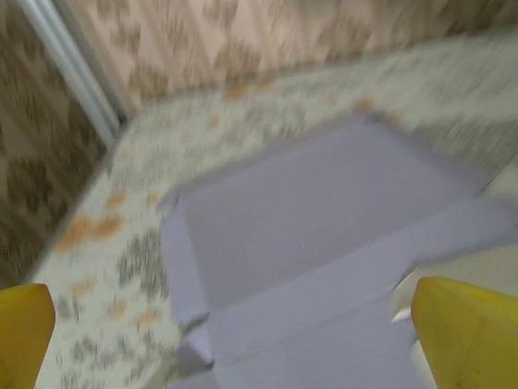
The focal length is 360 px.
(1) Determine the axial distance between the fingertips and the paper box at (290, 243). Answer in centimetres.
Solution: Measured along the approach axis, the fingertips are short of the paper box at (290, 243) by 14.5cm.
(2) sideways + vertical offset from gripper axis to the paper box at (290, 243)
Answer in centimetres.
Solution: To center the paper box at (290, 243) on the tool axis, the gripper moves 4.6cm to the right and 9.4cm down.
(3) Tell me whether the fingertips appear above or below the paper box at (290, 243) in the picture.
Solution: In the picture, the fingertips are below the paper box at (290, 243).
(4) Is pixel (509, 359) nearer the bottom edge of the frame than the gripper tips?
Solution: Yes.
